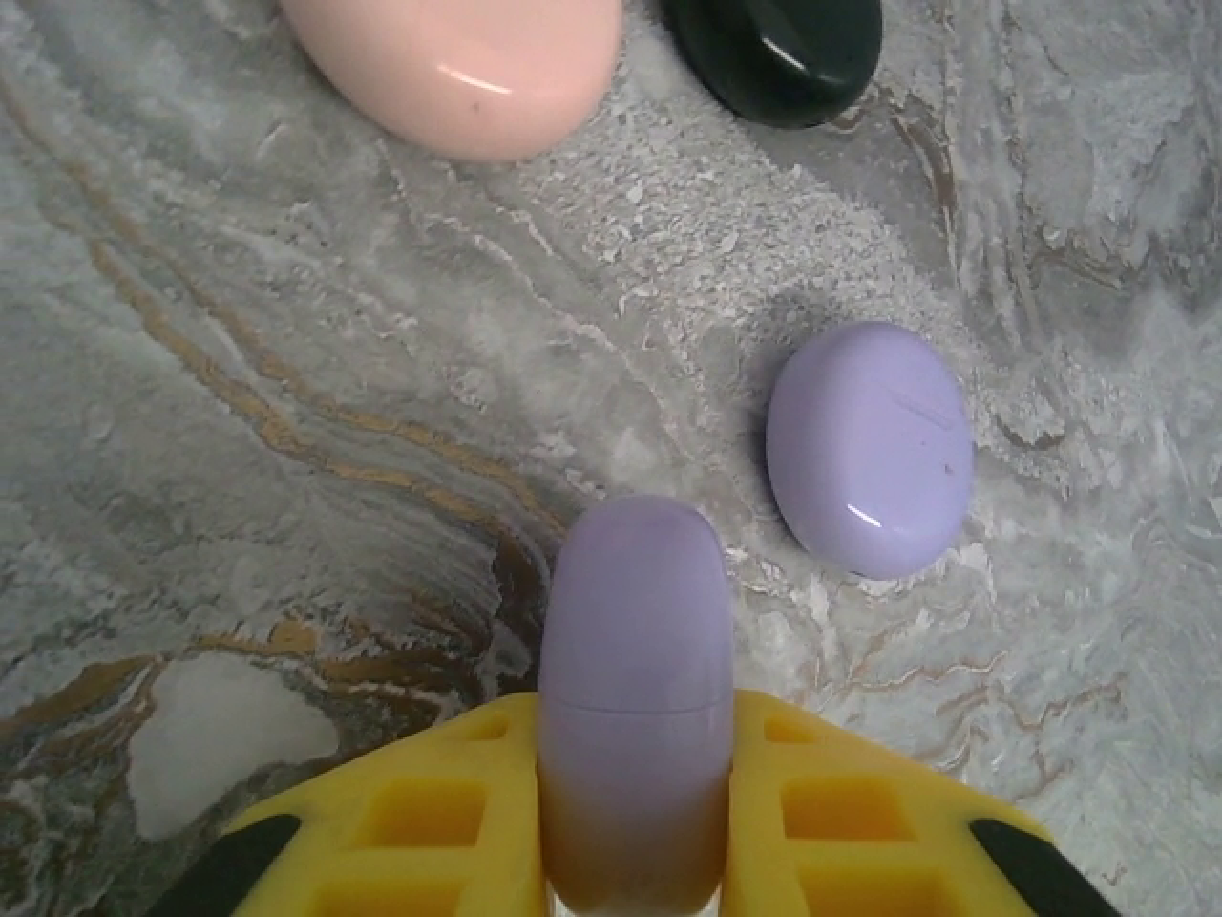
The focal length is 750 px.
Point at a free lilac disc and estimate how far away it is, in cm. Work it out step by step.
Pixel: (867, 451)
Edge pixels: (869, 321), (869, 577)
Span in the image = 577 - 321 = 256 px
Real span ≈ 4.8 cm
Distance = focal length * real span / span in the image = 750 * 4.8 / 256 = 14.1 cm
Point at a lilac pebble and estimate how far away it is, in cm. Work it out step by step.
Pixel: (634, 669)
Edge pixels: (541, 705), (732, 705)
Span in the image = 732 - 541 = 191 px
Real span ≈ 1.8 cm
Distance = focal length * real span / span in the image = 750 * 1.8 / 191 = 7.1 cm
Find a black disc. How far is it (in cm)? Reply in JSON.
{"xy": [776, 50], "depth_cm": 13.2}
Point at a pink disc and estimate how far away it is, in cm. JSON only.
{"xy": [459, 67], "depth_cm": 9.2}
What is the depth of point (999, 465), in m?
0.196
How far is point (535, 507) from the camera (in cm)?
11.2
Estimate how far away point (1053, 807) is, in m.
0.196
